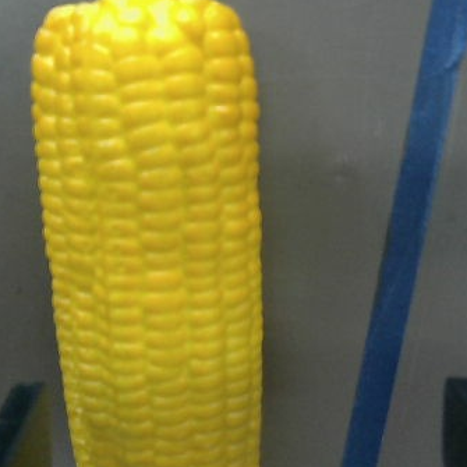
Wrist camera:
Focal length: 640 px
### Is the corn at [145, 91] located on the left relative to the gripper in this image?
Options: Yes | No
Yes

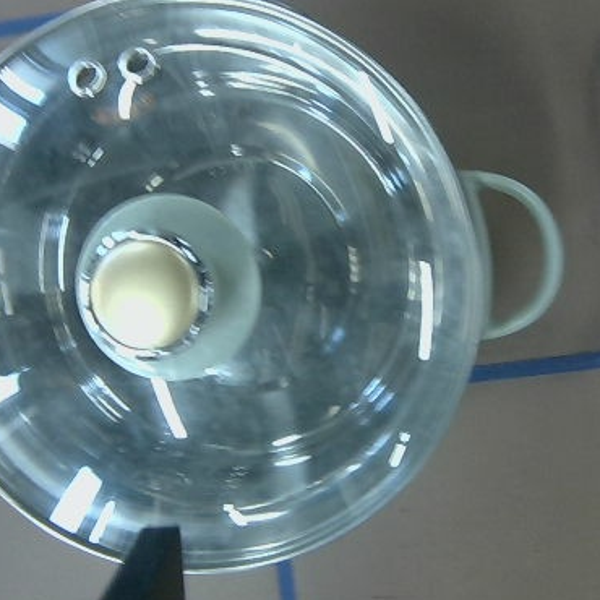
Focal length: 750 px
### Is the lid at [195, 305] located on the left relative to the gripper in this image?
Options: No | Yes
Yes

